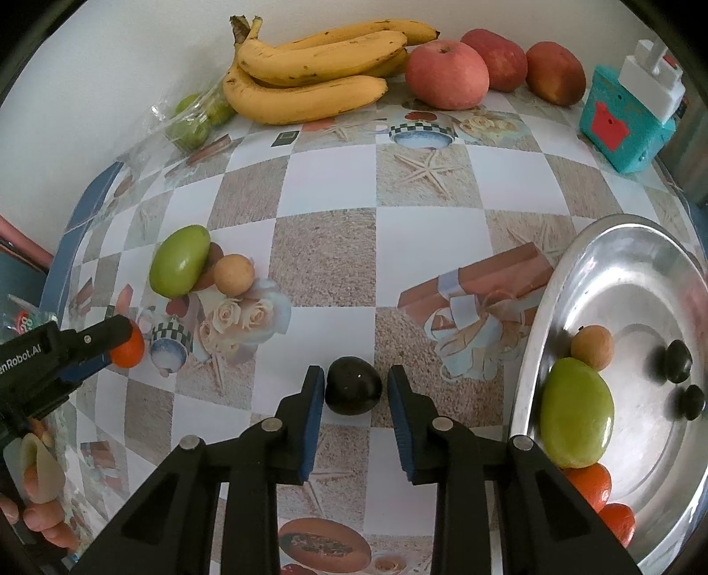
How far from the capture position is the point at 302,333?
0.466 feet

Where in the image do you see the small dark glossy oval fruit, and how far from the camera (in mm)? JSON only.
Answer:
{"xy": [353, 386], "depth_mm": 111}

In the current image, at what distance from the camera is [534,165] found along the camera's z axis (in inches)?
5.71

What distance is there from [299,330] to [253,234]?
0.076 m

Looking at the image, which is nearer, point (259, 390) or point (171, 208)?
point (259, 390)

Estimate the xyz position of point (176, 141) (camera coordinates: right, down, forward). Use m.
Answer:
(-0.197, -0.182, 0.215)

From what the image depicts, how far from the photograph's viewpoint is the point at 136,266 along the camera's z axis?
19.4 cm

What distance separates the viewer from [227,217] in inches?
7.07

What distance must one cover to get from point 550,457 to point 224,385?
17.5cm

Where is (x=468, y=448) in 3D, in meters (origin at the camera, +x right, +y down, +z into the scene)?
(0.032, 0.040, 0.063)

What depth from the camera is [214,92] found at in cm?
18.6

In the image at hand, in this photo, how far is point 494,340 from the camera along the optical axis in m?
0.121

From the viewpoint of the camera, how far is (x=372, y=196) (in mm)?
158

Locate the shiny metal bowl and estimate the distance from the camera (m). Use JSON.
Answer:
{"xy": [553, 283], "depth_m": 0.092}

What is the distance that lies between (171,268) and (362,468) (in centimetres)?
16.0

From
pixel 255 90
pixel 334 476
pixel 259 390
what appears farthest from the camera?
pixel 255 90

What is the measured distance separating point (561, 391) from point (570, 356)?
0.107ft

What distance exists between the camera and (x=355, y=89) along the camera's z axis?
17.0 centimetres

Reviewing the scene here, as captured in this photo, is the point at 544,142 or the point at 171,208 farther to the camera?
the point at 171,208
